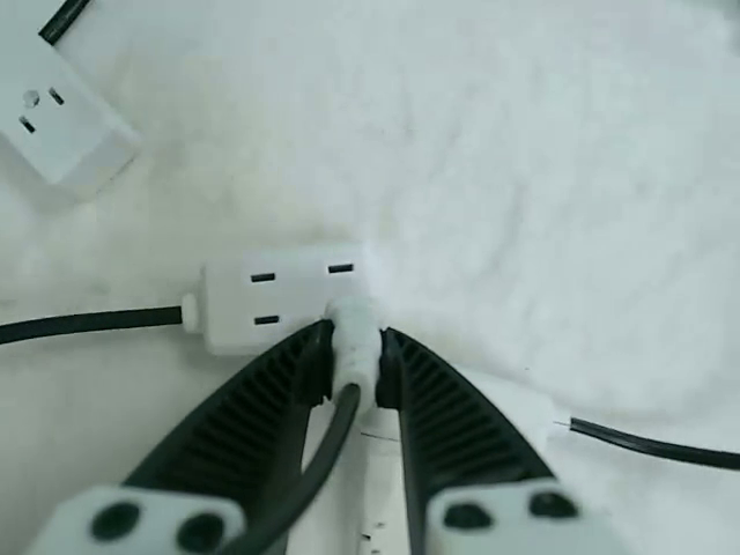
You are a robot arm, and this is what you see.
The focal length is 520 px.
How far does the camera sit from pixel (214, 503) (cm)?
7.5 centimetres
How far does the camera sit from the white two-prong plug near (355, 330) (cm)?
13.1 centimetres
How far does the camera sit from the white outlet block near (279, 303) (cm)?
15.7 centimetres
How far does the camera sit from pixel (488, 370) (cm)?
16.0 centimetres
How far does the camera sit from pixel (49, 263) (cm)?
17.0 centimetres
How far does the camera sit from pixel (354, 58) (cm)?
17.8 centimetres
